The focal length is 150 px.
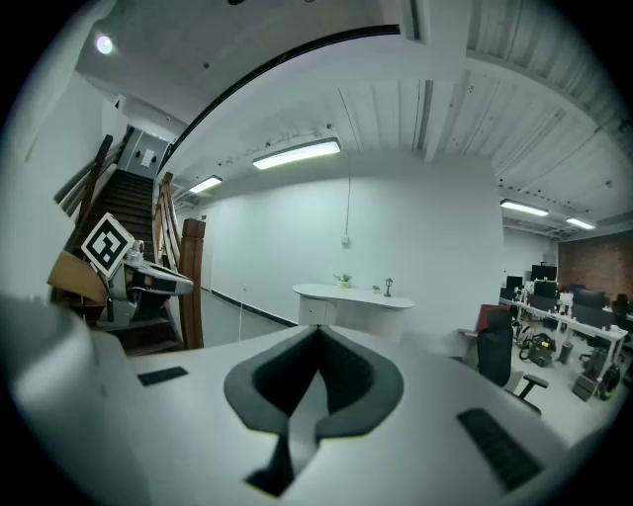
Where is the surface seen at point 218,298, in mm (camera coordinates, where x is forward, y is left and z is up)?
(2926, 2232, -1046)

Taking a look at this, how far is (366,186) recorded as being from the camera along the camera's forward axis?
189.2cm

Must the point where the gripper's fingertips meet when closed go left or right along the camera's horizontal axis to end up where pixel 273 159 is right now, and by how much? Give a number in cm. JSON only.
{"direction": "left", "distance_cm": 58.1}

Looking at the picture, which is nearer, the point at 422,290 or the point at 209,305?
the point at 422,290

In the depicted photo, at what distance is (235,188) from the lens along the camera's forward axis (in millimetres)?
2997

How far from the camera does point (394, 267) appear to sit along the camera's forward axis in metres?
1.703

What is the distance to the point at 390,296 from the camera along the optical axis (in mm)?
1494

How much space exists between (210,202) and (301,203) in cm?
297.0

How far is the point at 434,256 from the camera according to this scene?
152.1cm

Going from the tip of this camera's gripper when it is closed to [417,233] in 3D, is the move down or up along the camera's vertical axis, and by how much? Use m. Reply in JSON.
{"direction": "up", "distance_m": 0.282}

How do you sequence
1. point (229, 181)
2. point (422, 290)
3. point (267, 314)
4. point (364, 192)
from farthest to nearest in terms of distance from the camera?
point (229, 181) → point (267, 314) → point (364, 192) → point (422, 290)

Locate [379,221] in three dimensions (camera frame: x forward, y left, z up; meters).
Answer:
(1.805, -0.789, 0.392)

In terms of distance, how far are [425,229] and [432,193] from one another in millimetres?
502

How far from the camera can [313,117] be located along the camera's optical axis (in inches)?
55.82

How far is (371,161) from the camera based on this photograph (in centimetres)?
187.9

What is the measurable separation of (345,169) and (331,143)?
2.181 ft

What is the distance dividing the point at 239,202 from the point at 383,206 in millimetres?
2773

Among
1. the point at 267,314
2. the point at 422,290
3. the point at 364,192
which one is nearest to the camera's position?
the point at 422,290

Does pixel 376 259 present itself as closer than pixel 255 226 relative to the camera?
Yes

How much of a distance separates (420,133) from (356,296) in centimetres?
214.4

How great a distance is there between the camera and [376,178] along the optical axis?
184.5 cm

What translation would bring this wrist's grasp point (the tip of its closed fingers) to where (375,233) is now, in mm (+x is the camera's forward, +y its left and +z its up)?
(1708, -741, 292)

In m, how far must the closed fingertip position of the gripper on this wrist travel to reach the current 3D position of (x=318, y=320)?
1.455

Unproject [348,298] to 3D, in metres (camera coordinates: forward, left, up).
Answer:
(1.343, -0.291, -0.434)

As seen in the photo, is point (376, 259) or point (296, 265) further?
point (296, 265)

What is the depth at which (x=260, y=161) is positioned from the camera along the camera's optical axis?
1821 millimetres

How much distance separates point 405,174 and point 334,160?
1.055 m
